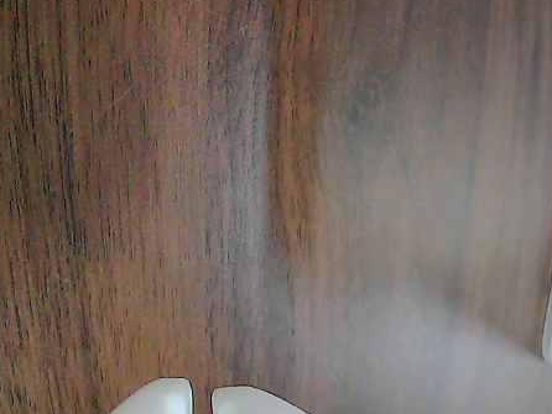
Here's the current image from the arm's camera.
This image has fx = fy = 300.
What distance is point column 19, row 136 from the camera at in inches? Tell me briefly.

Approximately 4.0 inches.

What distance is point column 89, row 156 from the camera at in inches? Tell me briefly.

Approximately 4.3 inches.

What distance is point column 209, row 121 from the camera at in inches? Tell me briefly.

Approximately 4.7 inches.

What distance is point column 213, row 130 from the camera at in inches? Tell me briefly.

Approximately 4.7 inches.

how far apart point column 19, row 136 and point column 213, row 130
(Unit: inches) Answer in a sentence.

That's roughly 2.4 inches.

